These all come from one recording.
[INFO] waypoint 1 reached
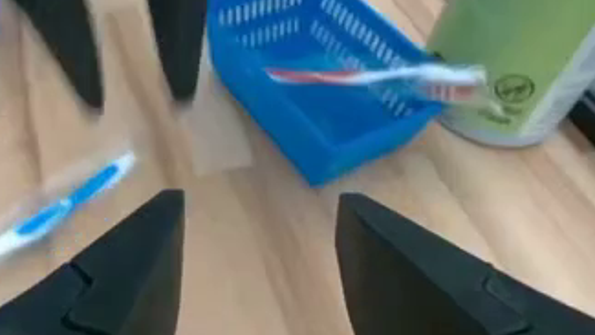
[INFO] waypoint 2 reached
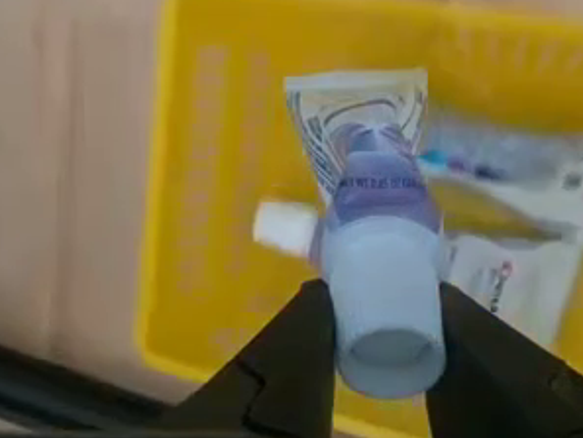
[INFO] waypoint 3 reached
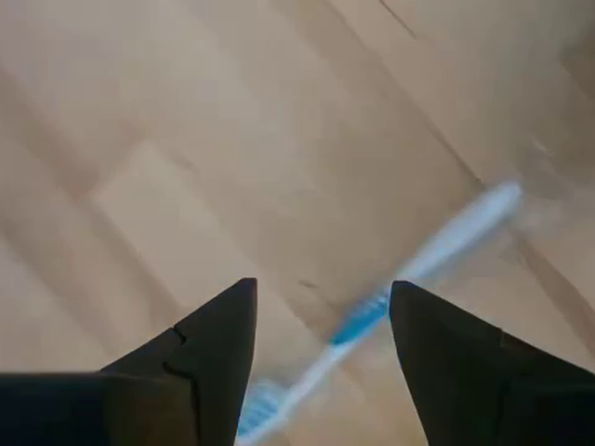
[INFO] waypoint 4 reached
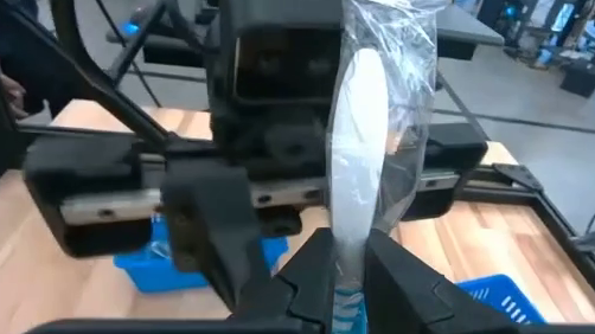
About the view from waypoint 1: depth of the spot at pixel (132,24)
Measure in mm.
about 446 millimeters
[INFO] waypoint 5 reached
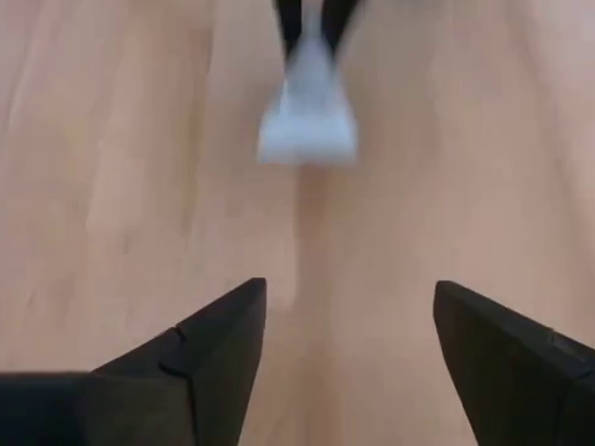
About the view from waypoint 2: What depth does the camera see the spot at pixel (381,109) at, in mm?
about 133 millimeters
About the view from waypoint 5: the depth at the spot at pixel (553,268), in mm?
about 168 millimeters
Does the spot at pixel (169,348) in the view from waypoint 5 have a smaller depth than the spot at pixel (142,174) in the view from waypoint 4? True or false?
true
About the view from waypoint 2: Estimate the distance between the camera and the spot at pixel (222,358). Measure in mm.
about 206 millimeters
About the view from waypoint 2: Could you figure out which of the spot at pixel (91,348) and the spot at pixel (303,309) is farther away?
the spot at pixel (91,348)
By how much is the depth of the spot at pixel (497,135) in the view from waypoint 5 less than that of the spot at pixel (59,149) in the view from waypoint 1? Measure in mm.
172 millimeters
